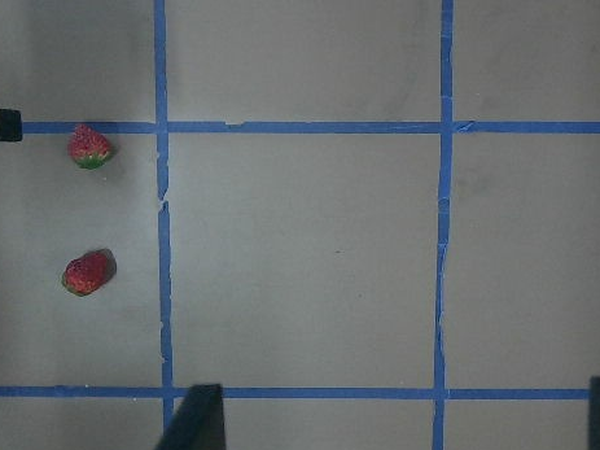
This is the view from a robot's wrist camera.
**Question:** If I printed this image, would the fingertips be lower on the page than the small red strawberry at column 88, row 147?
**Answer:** yes

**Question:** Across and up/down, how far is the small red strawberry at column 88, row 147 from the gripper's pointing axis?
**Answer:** left 23.7 cm, up 4.8 cm

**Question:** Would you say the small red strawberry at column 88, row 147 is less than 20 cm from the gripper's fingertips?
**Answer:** no

